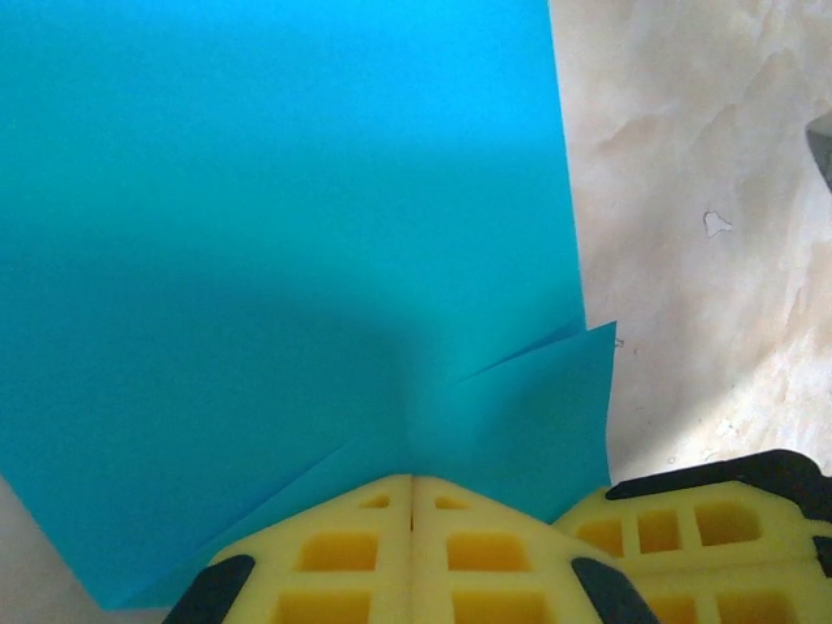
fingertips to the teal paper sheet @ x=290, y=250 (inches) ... 0.7 to the left / 1.9 up / 0.0 back
